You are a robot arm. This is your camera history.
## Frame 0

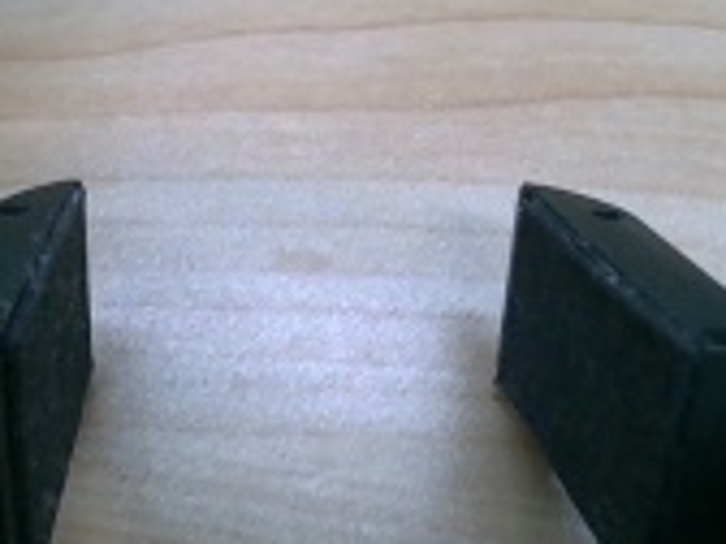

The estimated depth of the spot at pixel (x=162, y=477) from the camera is 4.1in.
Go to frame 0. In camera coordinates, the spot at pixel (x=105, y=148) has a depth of 4.8in.
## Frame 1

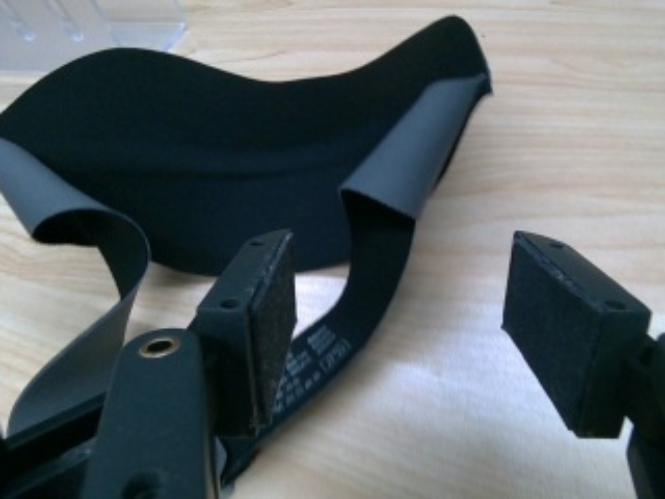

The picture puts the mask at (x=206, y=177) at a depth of 7.8in.
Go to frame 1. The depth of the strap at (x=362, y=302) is 6.1in.
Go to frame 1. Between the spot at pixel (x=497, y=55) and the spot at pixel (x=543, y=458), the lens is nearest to the spot at pixel (x=543, y=458).
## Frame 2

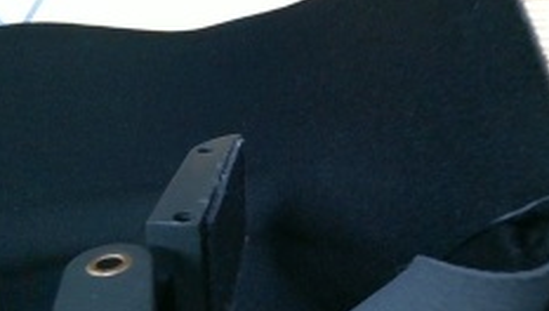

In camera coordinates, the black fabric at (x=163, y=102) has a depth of 6.5in.
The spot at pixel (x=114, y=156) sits 5.7in from the camera.
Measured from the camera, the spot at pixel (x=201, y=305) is 3.0in away.
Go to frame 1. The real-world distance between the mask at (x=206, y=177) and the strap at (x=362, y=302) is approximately 3.6in.
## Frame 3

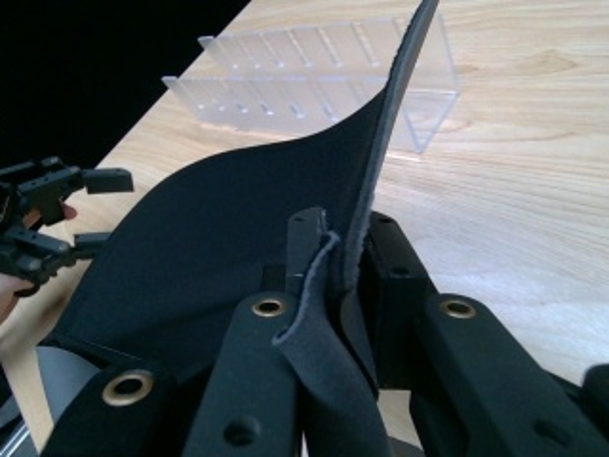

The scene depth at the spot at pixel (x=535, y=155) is 9.9in.
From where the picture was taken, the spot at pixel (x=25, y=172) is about 13.2in away.
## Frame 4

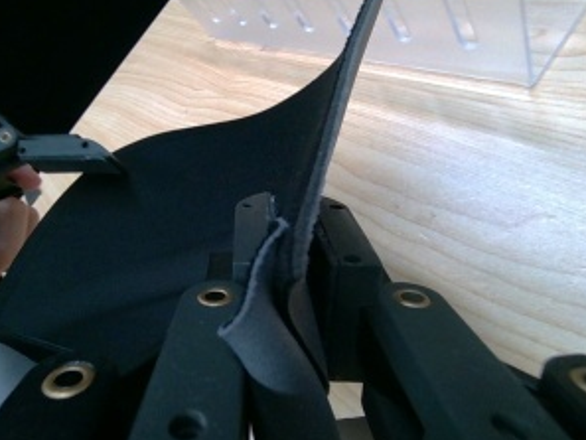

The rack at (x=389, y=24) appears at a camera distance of 9.5in.
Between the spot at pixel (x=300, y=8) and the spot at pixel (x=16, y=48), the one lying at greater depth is the spot at pixel (x=16, y=48).
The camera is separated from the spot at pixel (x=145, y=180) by 7.5in.
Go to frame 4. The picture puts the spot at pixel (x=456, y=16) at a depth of 8.3in.
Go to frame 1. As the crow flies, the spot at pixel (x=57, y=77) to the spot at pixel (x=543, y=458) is 8.5in.
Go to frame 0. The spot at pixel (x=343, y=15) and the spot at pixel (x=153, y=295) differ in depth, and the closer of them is the spot at pixel (x=153, y=295).
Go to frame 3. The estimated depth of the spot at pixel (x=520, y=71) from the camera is 11.7in.
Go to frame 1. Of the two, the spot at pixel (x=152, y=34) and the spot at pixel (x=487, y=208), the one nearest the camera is the spot at pixel (x=487, y=208).
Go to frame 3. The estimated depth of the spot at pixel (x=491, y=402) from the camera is 2.1in.
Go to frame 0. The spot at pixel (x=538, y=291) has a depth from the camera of 3.7in.
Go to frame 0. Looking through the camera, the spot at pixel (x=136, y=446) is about 4.2in away.
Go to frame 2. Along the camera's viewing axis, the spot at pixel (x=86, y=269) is 2.8in out.
